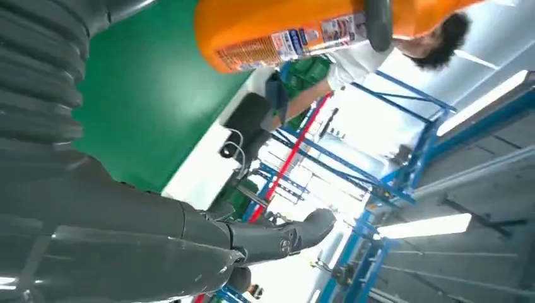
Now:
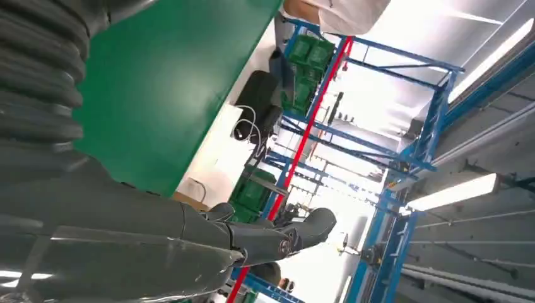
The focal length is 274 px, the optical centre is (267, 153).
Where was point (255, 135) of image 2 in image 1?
[240, 157]
